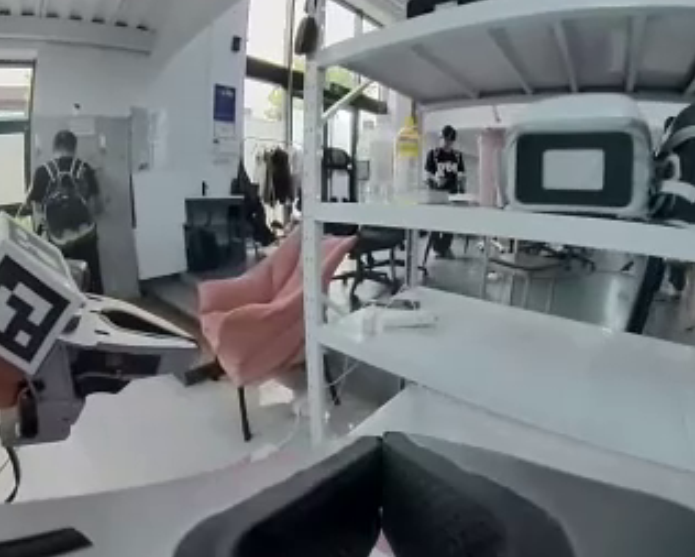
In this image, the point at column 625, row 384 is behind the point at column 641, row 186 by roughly 0.5ft.
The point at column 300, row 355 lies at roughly 5.2ft from the camera.
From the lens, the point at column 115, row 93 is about 9.2ft away.
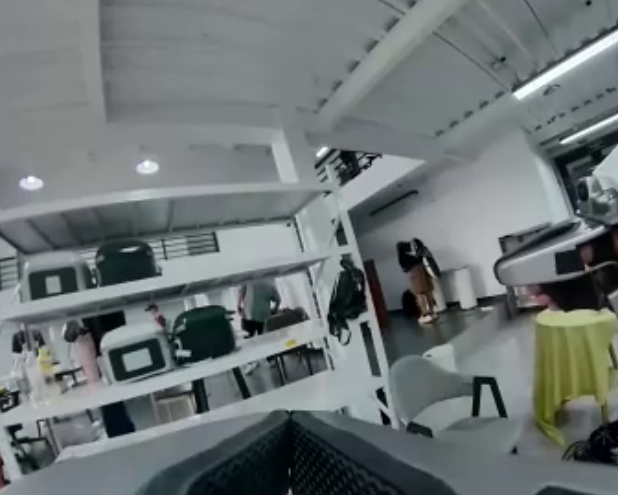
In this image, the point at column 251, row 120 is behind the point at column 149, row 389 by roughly 4.2ft.
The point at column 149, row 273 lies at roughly 4.1ft from the camera.
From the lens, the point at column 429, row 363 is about 4.2ft away.
